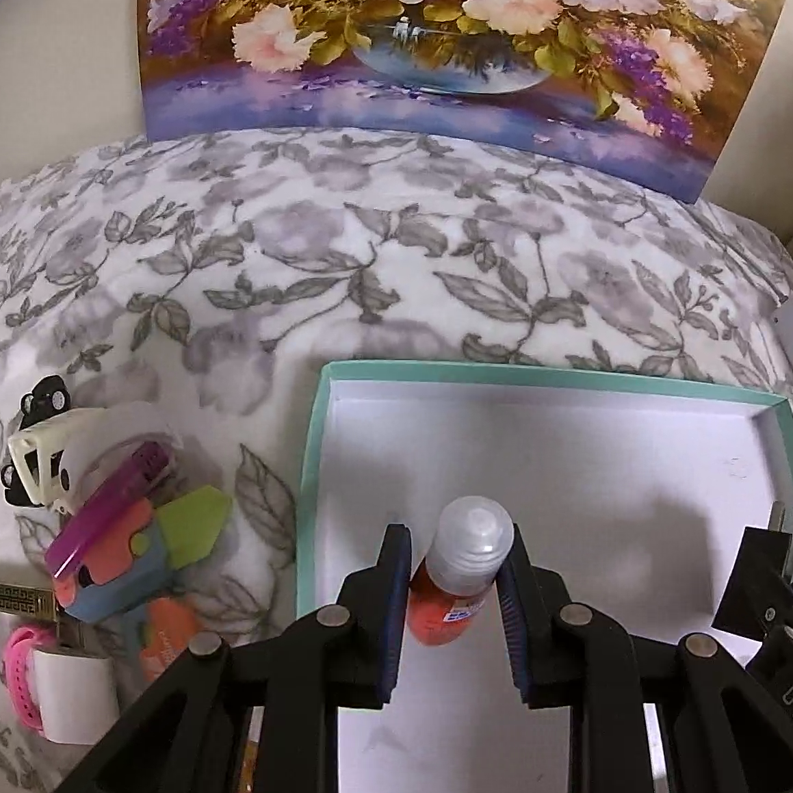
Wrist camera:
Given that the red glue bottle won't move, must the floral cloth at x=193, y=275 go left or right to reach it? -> Right
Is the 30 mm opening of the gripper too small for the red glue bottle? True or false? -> False
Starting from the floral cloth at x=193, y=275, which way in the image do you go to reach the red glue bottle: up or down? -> Down
